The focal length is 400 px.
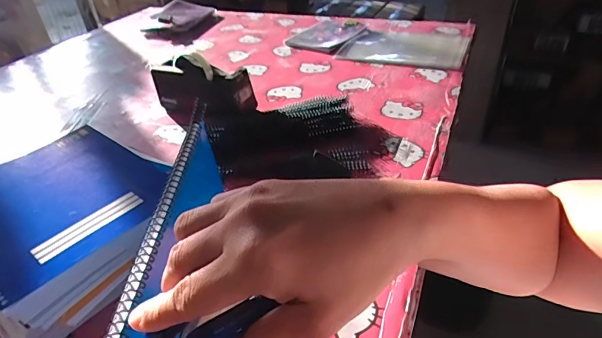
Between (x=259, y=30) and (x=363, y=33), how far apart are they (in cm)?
32.0

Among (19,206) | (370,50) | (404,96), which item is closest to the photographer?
(19,206)

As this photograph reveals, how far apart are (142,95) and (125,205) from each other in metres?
0.516

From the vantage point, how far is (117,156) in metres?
0.510

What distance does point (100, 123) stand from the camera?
0.829 metres

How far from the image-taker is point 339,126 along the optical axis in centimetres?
70.1

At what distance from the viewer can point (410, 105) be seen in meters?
0.796

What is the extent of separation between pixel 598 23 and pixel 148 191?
2454 millimetres

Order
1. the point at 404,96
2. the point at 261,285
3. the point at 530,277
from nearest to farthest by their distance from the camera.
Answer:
the point at 261,285, the point at 530,277, the point at 404,96

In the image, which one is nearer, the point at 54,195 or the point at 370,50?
the point at 54,195

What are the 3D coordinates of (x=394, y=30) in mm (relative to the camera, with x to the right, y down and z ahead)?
(273, -404, 1153)

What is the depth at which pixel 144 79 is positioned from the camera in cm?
98.6

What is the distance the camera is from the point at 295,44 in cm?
108.7

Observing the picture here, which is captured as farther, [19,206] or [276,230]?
[19,206]

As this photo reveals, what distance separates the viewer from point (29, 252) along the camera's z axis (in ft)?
1.269

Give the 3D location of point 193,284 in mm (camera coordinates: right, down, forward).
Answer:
(-46, 50, 171)

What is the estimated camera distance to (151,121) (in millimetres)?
772

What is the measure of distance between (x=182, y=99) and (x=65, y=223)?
0.419m

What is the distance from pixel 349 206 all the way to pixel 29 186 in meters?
0.456

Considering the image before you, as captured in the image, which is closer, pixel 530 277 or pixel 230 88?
pixel 530 277

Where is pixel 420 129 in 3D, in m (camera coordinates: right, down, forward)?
(0.219, -0.072, 0.724)

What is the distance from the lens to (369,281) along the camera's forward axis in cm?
17.1

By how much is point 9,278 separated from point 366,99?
0.672m
